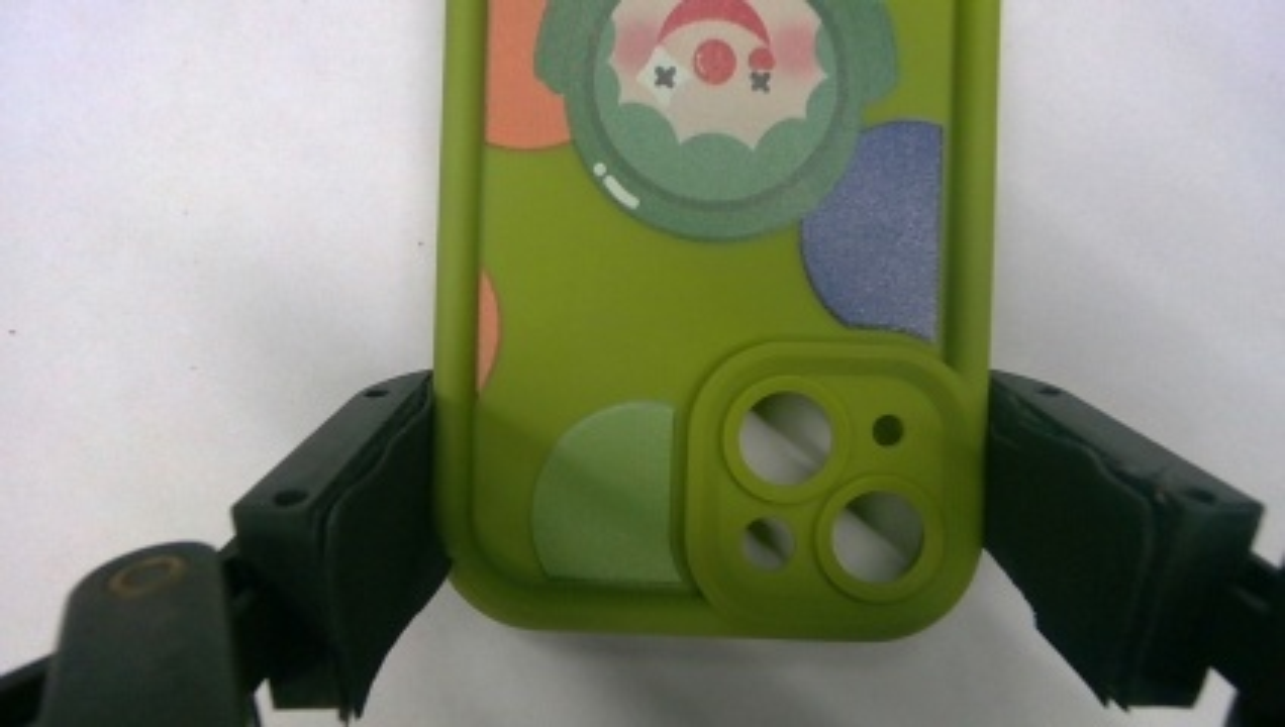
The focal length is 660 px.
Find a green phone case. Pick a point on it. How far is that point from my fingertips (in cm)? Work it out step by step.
Where the fingertips would meet: at (692, 414), depth ≈ 11.2 cm
Green phone case: at (719, 156), depth ≈ 8.0 cm
Forward = object depth − fingertip depth = 8.0 − 11.2 = -3.2 cm
Right of the fingertips ≈ 0.1 cm
Down from the fingertips ≈ -3.4 cm
Straight-line distance = √(forward² + right² + down²) = √((-3.2)² + 0.1² + (-3.4)²) = 4.7 cm
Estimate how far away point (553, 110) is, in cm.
8.1
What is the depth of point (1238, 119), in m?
0.10
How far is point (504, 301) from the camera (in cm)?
8.2
